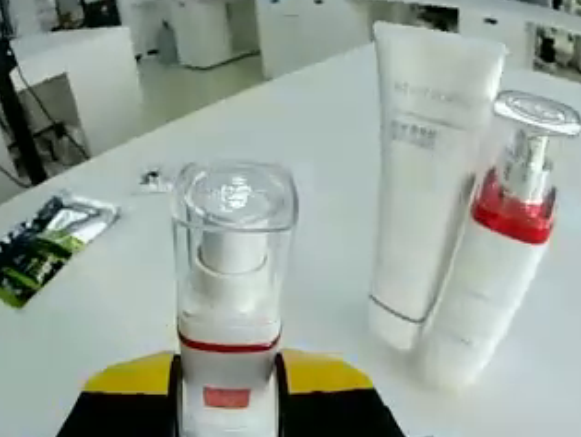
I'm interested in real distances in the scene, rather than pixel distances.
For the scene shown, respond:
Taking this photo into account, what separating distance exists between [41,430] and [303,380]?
0.197m

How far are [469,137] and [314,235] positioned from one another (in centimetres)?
19.7

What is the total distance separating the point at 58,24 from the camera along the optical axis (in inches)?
160.78

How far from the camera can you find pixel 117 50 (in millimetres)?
1690

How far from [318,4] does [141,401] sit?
9.127 feet

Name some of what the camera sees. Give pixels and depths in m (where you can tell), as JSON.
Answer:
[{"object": "clear pump bottle", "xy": [231, 303]}, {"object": "red band", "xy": [513, 212]}, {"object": "white tube", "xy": [430, 183], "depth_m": 0.167}]

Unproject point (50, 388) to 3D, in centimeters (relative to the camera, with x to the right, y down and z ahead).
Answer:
(-15.2, 11.8, 20.6)

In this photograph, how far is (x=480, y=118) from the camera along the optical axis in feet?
0.467

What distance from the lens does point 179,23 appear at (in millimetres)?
3356

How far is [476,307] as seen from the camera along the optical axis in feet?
0.539

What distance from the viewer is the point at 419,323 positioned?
8.44 inches

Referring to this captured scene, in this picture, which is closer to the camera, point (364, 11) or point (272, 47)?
point (364, 11)

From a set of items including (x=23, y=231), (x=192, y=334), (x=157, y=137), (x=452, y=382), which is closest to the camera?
(x=192, y=334)

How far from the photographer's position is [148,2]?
3616 mm

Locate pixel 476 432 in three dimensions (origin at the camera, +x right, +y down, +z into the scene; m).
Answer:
(0.111, 0.123, 0.181)

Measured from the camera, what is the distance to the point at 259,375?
105 millimetres

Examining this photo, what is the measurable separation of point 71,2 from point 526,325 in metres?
5.840

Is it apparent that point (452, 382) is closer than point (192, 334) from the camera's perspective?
No
